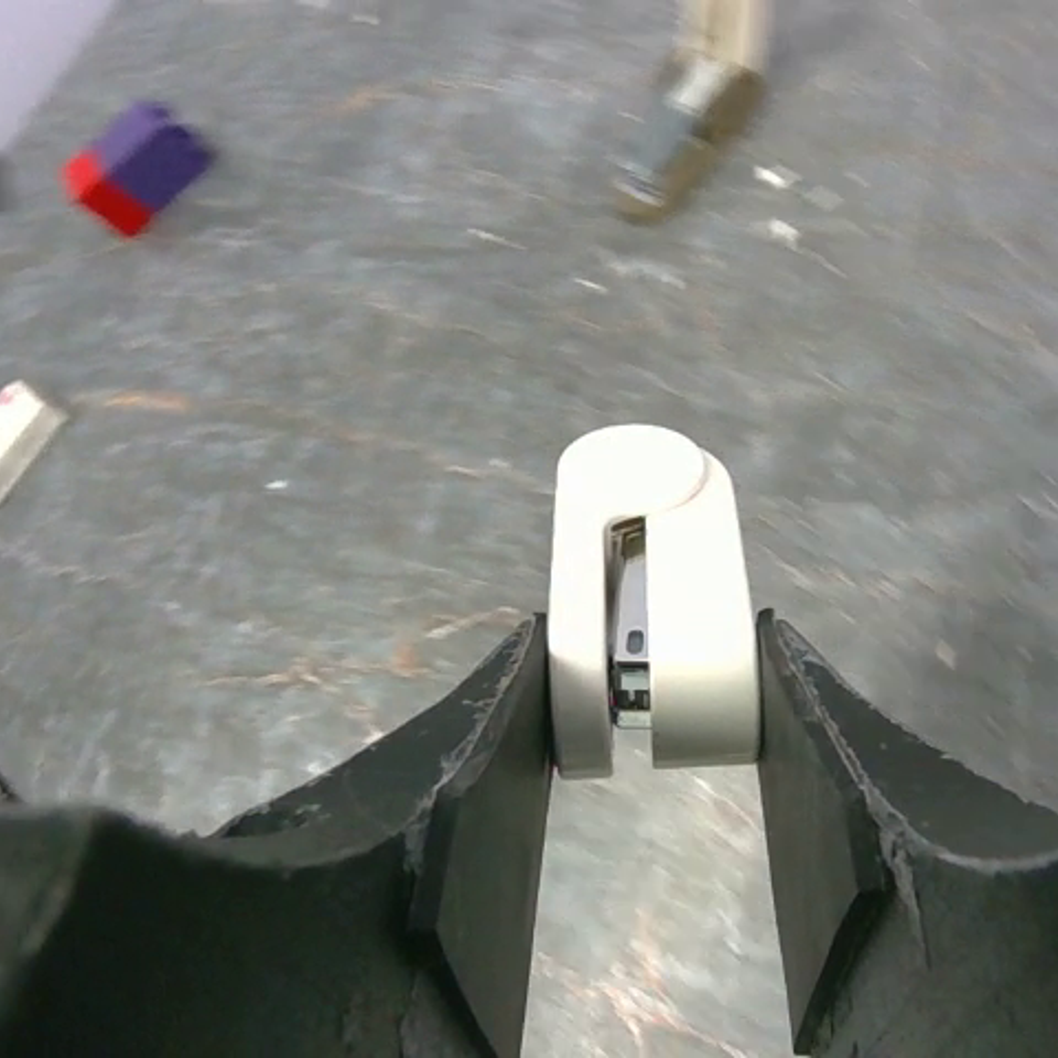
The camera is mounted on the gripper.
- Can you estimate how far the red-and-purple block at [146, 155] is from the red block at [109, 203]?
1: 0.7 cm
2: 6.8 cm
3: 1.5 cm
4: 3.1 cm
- 4
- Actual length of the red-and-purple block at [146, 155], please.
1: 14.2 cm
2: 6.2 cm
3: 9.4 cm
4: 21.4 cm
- 2
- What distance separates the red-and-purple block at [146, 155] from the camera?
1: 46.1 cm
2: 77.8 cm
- 1
